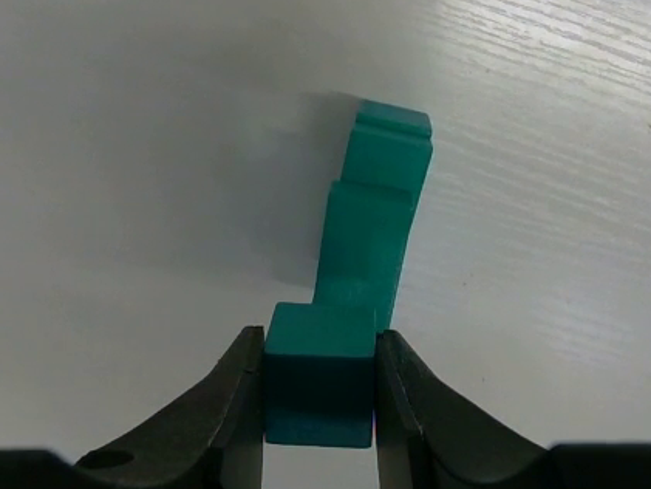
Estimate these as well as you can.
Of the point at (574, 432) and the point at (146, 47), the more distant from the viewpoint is the point at (574, 432).
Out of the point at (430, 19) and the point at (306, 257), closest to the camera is the point at (430, 19).
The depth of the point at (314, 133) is 219 millimeters.
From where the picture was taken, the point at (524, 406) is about 257 millimeters away.
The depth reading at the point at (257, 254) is 241 millimeters.
